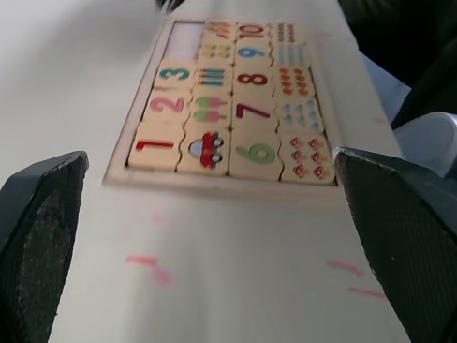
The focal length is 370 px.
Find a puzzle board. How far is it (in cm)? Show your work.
Position in the image: (231, 110)
Endpoints: (133, 99), (332, 113)
Size in pixels = sqrt((332 - 133)**2 + (113 - 99)**2) = 199 px
True size ~ 13.2 cm
Depth = focal length * true size / size in pixels = 370 * 13.2 / 199 = 24.5 cm
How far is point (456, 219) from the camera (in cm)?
6.2
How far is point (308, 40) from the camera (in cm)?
31.1
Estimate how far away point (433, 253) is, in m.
0.063
